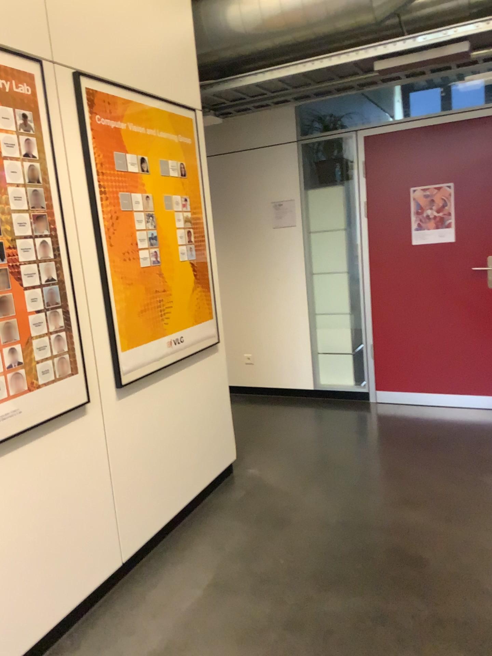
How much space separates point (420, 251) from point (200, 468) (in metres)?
2.35

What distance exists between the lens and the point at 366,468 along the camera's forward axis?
10.7 ft

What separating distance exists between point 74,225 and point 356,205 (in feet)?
9.02

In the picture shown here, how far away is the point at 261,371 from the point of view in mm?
4883

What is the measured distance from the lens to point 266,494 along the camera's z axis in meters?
3.05

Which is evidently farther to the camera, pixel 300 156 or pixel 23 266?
pixel 300 156

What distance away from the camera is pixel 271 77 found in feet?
10.5

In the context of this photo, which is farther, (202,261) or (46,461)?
(202,261)

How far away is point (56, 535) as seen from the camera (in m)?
2.03

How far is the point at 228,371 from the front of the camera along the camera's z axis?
16.2 ft

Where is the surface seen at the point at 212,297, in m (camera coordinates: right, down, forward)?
(-0.19, -0.14, 3.13)

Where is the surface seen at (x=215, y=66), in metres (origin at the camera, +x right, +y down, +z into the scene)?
(-0.20, -1.71, 3.64)

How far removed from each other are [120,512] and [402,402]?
2.64 metres

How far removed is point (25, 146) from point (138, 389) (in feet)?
3.73

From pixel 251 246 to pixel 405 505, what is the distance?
2613mm

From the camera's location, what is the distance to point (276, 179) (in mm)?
4488

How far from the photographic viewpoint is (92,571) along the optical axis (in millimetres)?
2207

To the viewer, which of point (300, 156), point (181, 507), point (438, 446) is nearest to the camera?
point (181, 507)

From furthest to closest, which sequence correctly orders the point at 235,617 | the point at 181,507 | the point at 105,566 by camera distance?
the point at 181,507
the point at 105,566
the point at 235,617

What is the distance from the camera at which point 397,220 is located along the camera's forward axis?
4.14 metres

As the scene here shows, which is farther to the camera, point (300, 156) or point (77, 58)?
point (300, 156)

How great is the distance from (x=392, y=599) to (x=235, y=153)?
142 inches

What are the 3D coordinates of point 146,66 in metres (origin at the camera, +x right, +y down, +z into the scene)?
(-0.47, -1.20, 2.56)
